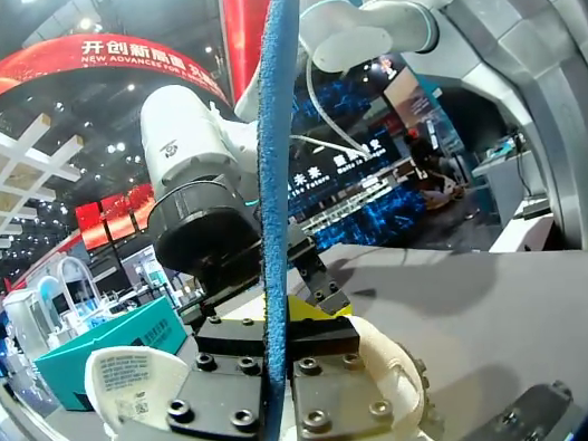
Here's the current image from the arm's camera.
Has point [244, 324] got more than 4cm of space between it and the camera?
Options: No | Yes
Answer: Yes
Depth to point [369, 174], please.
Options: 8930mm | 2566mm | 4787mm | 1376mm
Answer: 2566mm
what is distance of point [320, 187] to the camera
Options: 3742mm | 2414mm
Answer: 2414mm
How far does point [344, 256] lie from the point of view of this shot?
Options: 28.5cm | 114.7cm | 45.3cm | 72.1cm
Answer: 72.1cm
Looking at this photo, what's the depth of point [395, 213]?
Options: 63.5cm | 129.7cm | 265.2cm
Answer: 265.2cm
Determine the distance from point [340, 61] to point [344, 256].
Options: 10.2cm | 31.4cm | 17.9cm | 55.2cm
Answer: 55.2cm
